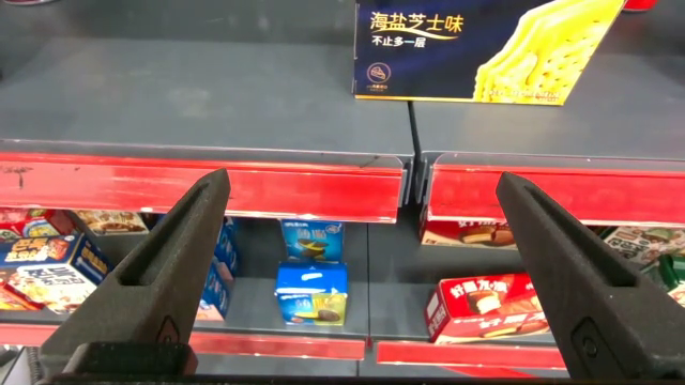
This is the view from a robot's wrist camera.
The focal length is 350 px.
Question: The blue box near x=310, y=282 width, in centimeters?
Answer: It's about 9.7 centimeters across.

